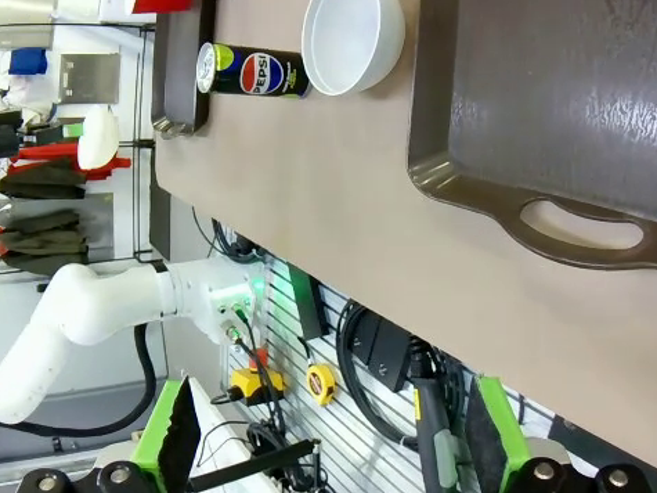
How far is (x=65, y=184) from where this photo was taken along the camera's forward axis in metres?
3.806

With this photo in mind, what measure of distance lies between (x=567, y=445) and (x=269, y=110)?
20.34 inches

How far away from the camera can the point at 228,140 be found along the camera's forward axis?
2.384 feet

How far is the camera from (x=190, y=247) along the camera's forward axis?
3791mm

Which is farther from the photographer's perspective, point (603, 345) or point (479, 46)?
point (479, 46)

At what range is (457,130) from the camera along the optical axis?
362 millimetres

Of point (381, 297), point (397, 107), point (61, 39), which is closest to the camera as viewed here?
point (397, 107)

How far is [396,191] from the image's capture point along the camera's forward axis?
431 millimetres

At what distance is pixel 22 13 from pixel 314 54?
13.709 ft

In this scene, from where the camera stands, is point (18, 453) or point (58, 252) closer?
point (58, 252)

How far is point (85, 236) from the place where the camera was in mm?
4174

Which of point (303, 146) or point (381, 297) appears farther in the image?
point (303, 146)

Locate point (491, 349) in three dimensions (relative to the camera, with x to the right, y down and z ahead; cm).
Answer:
(12.1, 7.6, 35.5)

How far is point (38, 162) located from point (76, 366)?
2.020 meters

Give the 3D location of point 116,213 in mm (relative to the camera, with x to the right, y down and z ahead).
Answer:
(-1928, -297, 4296)

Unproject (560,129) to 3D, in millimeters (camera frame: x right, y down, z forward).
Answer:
(147, -73, 287)

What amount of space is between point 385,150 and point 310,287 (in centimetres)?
42.7

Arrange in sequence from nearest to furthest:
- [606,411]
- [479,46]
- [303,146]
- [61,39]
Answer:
1. [606,411]
2. [479,46]
3. [303,146]
4. [61,39]

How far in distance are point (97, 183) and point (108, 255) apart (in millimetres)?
682

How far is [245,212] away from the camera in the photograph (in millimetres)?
694

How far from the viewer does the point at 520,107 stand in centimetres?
31.1

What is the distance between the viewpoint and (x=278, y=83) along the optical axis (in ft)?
1.647

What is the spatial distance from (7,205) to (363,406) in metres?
4.064
